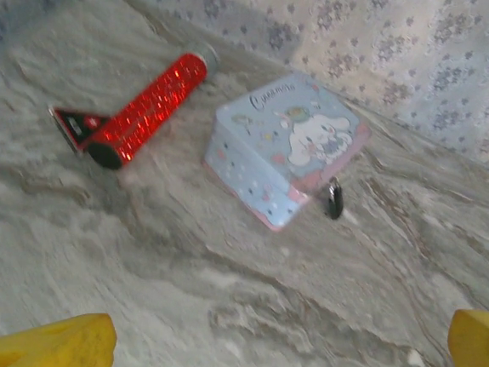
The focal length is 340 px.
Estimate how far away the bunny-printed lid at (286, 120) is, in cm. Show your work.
True size ≈ 12.9 cm
Endpoints: (254, 90), (338, 170)
Size in pixels = √((338 - 254)² + (170 - 90)²) = 116 px
Distance from the camera = focal length × true size / size in pixels = 340 × 12.9 / 116 = 37.8 cm
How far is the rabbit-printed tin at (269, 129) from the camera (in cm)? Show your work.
True size ≈ 12.9 cm
Endpoints: (239, 99), (325, 185)
Size in pixels = √((325 - 239)² + (185 - 99)²) = 122 px
Distance from the camera = focal length × true size / size in pixels = 340 × 12.9 / 122 = 36.0 cm
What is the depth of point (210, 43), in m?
0.525
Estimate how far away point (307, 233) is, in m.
0.389
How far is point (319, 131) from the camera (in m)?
0.379
